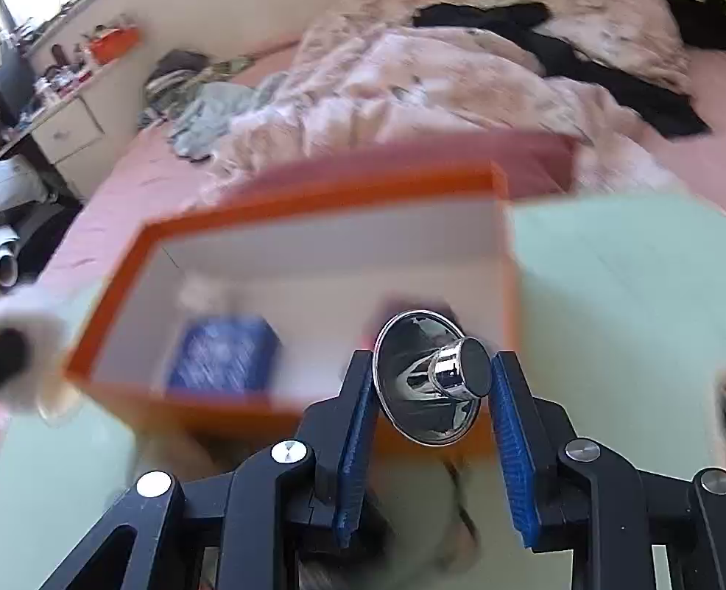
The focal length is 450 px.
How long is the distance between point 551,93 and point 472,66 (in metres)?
0.108

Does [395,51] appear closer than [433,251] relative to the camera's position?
No

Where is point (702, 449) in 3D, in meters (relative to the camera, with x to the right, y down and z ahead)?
(0.141, 0.071, 0.147)

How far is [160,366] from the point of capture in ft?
0.958

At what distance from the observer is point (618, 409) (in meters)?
0.177

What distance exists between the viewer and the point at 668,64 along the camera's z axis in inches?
19.38

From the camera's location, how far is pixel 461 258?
10.14 inches

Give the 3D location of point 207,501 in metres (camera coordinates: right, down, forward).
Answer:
(-0.028, 0.037, 0.072)

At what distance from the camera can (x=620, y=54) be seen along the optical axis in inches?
20.25

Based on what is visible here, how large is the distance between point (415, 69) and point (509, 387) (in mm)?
539

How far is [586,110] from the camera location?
493mm

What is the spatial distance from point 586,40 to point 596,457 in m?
0.708

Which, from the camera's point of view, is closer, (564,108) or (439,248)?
(439,248)

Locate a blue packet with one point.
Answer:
(223,355)

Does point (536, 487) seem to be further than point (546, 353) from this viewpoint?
No

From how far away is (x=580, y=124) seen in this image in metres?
0.480

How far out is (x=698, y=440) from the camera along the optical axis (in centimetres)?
15.0

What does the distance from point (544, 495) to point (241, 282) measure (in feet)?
0.915
